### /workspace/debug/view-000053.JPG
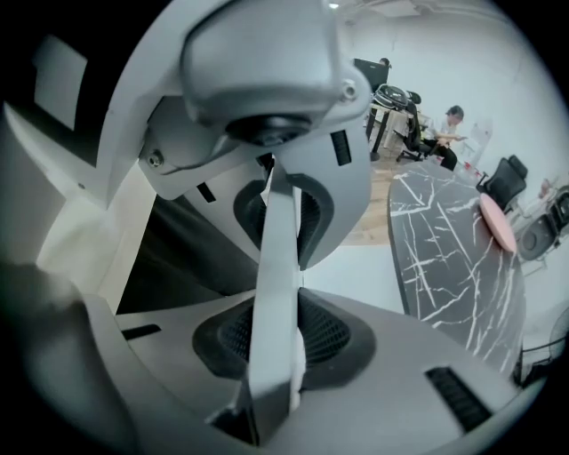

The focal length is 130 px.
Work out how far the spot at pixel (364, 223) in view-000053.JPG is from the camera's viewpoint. 1029 millimeters
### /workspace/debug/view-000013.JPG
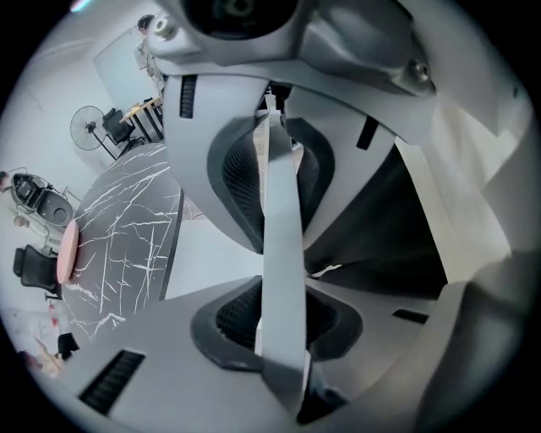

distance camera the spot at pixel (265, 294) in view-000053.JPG 63 millimeters
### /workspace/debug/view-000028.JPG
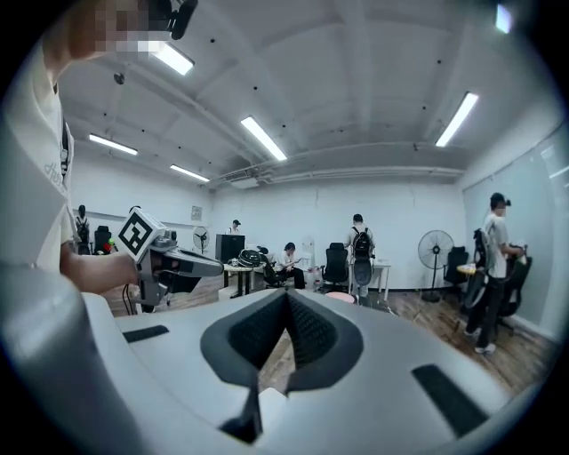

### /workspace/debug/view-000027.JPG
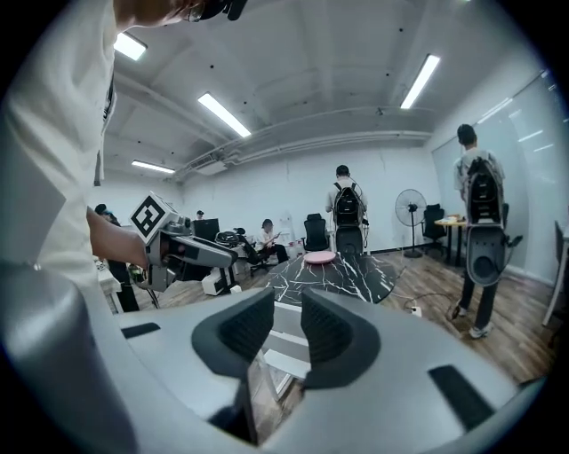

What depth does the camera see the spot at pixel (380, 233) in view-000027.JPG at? 2731 millimeters
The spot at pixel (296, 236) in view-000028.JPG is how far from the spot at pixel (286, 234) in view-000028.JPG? 288 millimeters
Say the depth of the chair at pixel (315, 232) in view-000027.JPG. 2993 millimeters
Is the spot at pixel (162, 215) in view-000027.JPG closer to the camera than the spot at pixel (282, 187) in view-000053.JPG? No
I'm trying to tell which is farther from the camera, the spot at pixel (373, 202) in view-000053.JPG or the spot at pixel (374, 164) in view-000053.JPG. The spot at pixel (374, 164) in view-000053.JPG
